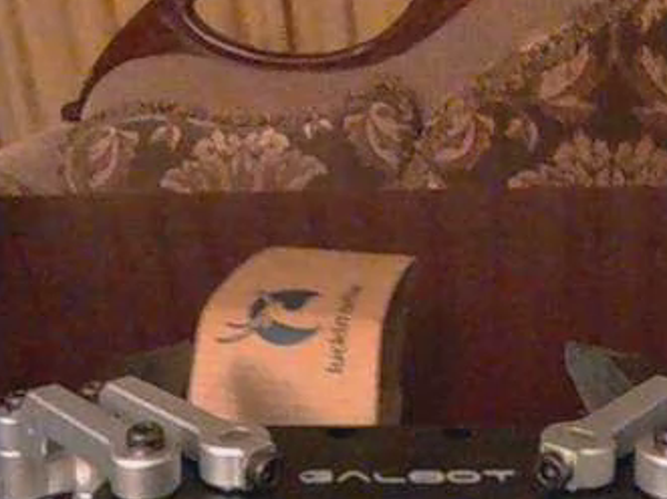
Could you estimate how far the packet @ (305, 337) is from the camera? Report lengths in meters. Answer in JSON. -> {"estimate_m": 0.237}
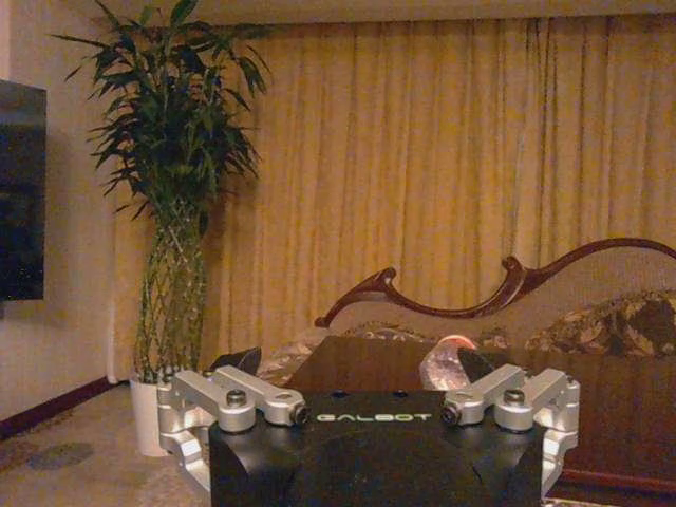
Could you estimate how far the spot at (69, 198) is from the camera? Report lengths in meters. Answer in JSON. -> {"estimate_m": 2.333}
